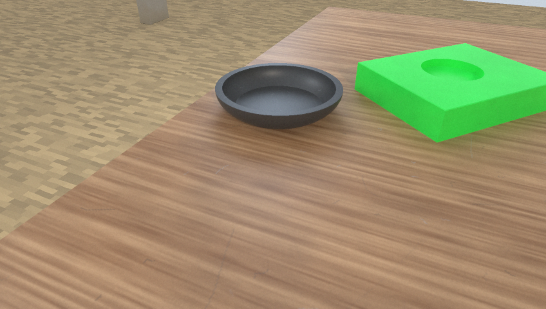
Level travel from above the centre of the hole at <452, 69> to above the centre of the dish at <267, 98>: 13 cm
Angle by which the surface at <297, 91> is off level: 2 degrees
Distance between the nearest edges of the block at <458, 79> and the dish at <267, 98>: 2 cm
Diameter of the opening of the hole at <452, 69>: 4 cm
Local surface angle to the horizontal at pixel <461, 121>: 90 degrees
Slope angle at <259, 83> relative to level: 44 degrees
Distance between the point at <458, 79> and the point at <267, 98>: 14 cm
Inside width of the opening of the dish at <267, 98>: 8 cm
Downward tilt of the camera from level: 34 degrees
